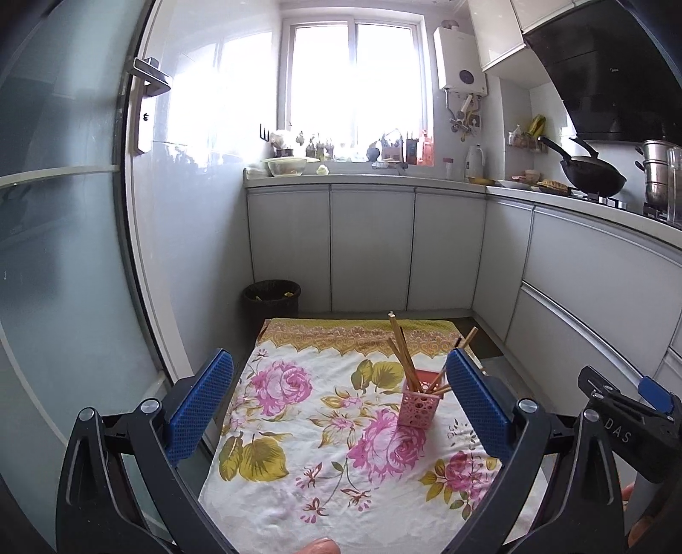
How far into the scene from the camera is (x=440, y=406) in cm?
49.2

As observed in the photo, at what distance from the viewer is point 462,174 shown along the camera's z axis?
62.22 inches

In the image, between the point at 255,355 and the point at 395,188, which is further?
the point at 395,188

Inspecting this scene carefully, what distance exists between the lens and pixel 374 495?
30.9 cm

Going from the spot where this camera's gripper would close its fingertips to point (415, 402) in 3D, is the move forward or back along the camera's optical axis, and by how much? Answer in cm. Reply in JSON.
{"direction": "forward", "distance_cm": 29.5}

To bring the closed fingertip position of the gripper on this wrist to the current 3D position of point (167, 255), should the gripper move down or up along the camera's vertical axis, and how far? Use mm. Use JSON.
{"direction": "up", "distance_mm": 96}

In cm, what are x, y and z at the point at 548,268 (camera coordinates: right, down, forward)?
(76.4, -3.7, 74.6)

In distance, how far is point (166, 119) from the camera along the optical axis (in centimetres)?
46.5

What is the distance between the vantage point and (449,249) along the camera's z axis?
1266mm

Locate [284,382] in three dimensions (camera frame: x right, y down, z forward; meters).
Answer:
(-0.129, 0.240, 0.566)

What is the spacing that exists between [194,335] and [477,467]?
79.6cm

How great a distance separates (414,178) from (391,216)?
0.716 ft

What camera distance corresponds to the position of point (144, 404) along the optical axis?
0.205 feet

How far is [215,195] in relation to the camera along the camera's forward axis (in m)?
0.840

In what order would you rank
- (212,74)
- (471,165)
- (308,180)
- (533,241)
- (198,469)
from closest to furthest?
(198,469)
(212,74)
(533,241)
(308,180)
(471,165)

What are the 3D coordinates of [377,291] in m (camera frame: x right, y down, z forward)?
(0.187, 0.066, 1.344)

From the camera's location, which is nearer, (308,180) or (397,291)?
(308,180)

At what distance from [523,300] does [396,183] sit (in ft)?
2.531

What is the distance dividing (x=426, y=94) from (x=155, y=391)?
2144 millimetres

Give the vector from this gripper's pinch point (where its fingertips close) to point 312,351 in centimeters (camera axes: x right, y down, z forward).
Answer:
(-7.6, 15.9, 55.0)

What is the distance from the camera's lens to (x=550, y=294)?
732 mm

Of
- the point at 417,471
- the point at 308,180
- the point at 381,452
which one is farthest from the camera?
the point at 308,180

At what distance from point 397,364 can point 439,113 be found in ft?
5.565

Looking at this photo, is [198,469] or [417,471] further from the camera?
[198,469]

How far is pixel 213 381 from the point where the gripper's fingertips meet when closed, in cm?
6.5

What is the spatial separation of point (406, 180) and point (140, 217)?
1.098 m

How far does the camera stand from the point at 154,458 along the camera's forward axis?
0.140 feet
